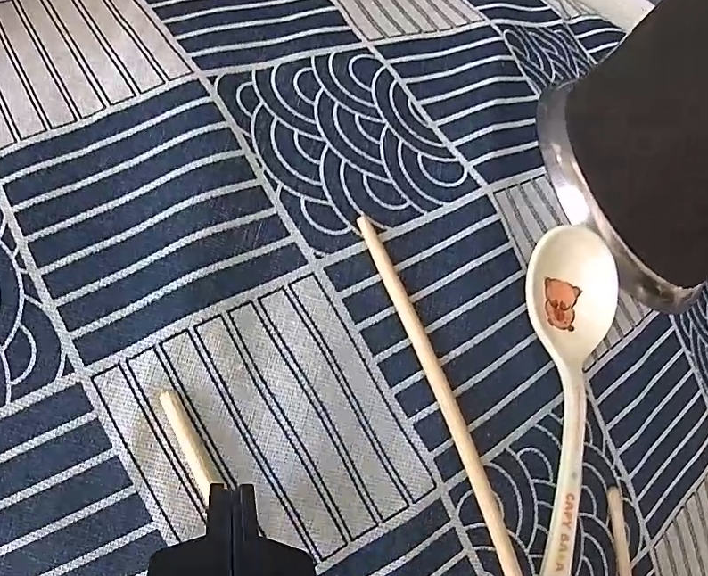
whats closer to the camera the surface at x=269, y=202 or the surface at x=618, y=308 The surface at x=269, y=202
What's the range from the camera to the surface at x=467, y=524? 15.3 cm
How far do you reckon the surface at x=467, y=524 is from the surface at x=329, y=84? 15.4 cm
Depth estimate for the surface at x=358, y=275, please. 16.8 cm
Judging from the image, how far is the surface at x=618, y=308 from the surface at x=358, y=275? 11.7 cm
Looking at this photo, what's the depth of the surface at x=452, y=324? 17.3 cm
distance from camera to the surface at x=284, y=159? 17.3 cm
